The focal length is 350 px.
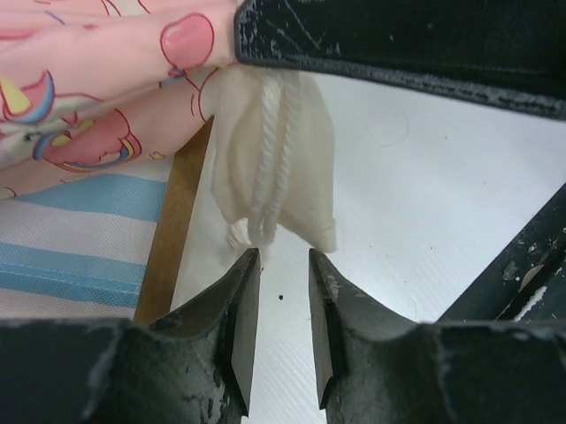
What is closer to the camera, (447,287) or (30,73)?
(30,73)

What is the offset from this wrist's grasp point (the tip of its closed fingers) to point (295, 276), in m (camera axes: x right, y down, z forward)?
(0.008, 0.030, 0.112)

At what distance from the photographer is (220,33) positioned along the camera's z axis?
8.8cm

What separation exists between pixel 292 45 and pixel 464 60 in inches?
1.55

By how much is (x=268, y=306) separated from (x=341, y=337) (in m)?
0.196

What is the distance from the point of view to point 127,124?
111mm

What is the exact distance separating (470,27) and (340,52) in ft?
0.089

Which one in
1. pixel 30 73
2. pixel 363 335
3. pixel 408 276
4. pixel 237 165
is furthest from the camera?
pixel 408 276

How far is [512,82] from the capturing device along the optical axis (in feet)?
0.215

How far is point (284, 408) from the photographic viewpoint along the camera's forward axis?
0.237 metres

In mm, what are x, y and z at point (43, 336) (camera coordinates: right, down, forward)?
(-24, 12, 33)

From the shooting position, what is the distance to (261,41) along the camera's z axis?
88mm

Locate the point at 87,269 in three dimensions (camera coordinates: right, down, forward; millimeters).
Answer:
(-88, 26, 149)

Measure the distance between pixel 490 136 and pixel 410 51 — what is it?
30.4cm

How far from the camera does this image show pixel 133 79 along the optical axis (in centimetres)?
8.9

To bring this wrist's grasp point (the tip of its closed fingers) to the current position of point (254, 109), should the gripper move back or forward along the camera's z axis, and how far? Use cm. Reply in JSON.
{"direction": "back", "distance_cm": 4.2}

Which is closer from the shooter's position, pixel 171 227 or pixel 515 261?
pixel 171 227

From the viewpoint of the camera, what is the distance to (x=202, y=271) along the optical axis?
250 millimetres

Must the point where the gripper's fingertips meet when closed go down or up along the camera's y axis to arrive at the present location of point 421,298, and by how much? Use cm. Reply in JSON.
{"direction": "down", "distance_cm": 5.0}

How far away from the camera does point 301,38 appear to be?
0.083 metres

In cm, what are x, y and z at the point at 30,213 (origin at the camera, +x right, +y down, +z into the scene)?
(-11.7, 0.1, 15.5)

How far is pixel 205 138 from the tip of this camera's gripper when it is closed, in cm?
6.1

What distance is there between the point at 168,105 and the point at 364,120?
0.226 metres

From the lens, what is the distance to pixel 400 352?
4.0cm

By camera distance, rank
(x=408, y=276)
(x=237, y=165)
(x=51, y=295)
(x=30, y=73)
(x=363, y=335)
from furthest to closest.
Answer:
1. (x=408, y=276)
2. (x=51, y=295)
3. (x=237, y=165)
4. (x=30, y=73)
5. (x=363, y=335)

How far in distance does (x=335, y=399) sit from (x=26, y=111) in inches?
4.00
